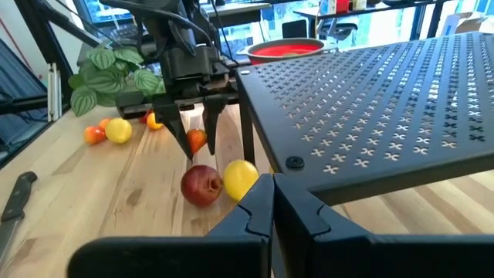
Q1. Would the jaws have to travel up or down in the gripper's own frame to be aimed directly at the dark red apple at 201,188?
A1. down

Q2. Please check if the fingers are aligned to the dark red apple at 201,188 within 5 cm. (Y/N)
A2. N

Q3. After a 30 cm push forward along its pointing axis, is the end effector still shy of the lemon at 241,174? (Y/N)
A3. N

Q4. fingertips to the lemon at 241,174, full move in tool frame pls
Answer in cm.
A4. left by 2.4 / down by 8.2 / forward by 15.8

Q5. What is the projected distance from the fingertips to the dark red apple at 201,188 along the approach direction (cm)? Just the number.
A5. 14.8

